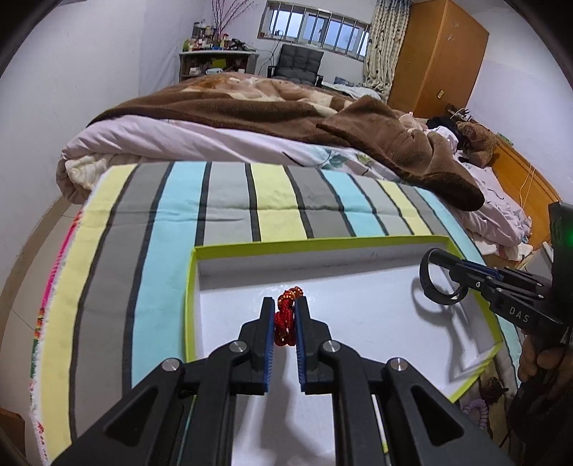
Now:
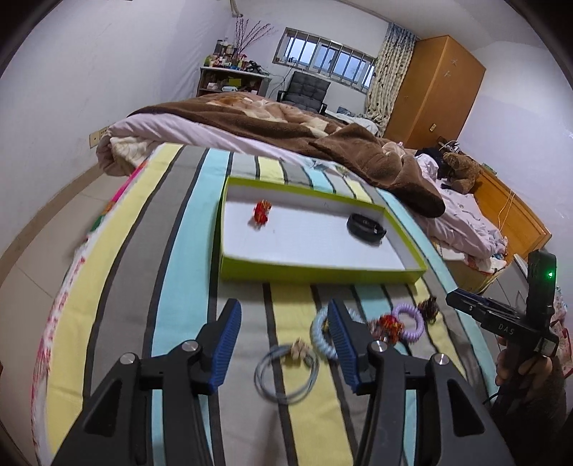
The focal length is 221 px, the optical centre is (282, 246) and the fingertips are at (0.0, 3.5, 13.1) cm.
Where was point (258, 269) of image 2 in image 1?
out of view
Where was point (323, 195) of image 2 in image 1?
[369, 241]
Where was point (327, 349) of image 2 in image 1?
out of view
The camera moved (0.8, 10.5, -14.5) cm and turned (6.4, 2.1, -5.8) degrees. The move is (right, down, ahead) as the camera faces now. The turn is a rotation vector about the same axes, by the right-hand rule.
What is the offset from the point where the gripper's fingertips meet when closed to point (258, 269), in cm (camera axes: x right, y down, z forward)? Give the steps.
Same point in image 1: out of view, so can't triangulate
Estimated depth ≈ 19.6 cm
Right of the camera = (x - centre x) × depth / focal length = (258 - 282) × 19.6 / 221 = -2.1 cm
Down from the camera = (y - centre y) × depth / focal length = (269 - 246) × 19.6 / 221 = 2.0 cm
From the fingertips = (right, down, depth) - fingertips = (-2.1, 2.0, 19.6) - (0.0, 3.5, 13.1) = (-2.1, -1.5, 6.5) cm
Would the fingertips close on that exact spot? no
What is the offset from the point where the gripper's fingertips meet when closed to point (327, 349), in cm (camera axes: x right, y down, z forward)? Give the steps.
Same point in image 1: out of view, so can't triangulate
Estimated depth ≈ 17.4 cm
Right of the camera ≈ 3.9 cm
Down from the camera ≈ 8.9 cm
From the fingertips = (right, down, depth) - fingertips = (3.9, 8.9, 17.4) - (0.0, 3.5, 13.1) = (3.9, 5.4, 4.3) cm
Would the fingertips close on that exact spot? no
